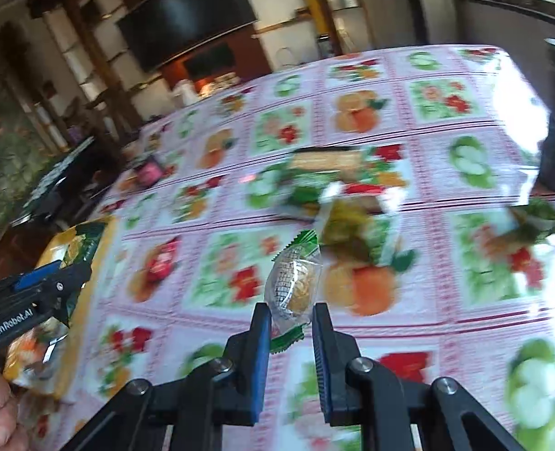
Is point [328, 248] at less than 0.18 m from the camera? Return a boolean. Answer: False
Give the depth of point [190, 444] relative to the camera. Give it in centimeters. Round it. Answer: Around 4 cm.
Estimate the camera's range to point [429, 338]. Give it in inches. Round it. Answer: It's about 6 in away.
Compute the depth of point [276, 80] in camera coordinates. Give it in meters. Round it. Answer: It's about 0.50 m away.
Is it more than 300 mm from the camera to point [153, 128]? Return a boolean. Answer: True
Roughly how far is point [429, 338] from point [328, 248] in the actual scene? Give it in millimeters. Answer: 118 mm or so.
